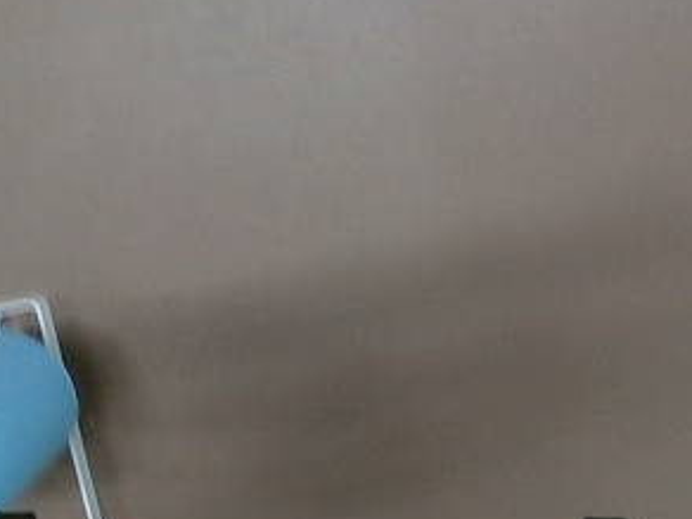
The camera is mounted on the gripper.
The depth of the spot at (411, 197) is 20.0 inches.
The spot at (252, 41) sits 19.5 inches from the camera.
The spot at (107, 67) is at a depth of 19.7 inches.
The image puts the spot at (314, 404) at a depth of 20.9 inches.
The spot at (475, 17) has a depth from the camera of 19.3 inches.
